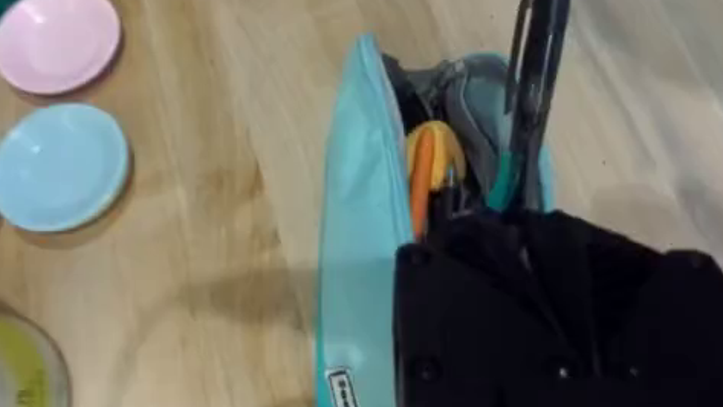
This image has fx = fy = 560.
Q1. At what distance from the camera does the black pen at (537,71) appear? Give it in mm. Answer in a sentence.
A1. The distance between the lens and the black pen at (537,71) is 187 mm.

Q2. Of pixel (706,271) and pixel (648,201), is the latter farther from the camera? (yes/no)
A2. yes

Q3. Given pixel (376,63) and pixel (19,86), return the one farther from the camera. Answer in a sentence.
A3. Between pixel (376,63) and pixel (19,86), the greater distance from the camera belongs to pixel (19,86).

Q4. Where along the depth axis is pixel (112,65), counting from the camera? Give it in mm. Answer in a sentence.
A4. From the lens, pixel (112,65) is about 364 mm away.

Q5. Find the depth of pixel (259,222). Give it in mm. Answer in a sentence.
A5. From the lens, pixel (259,222) is about 329 mm away.

Q6. Length of the straight line joining pixel (112,65) and the black pen at (537,71)? Give it in mm. Answer in a sentence.
A6. The distance of pixel (112,65) from the black pen at (537,71) is about 287 mm.

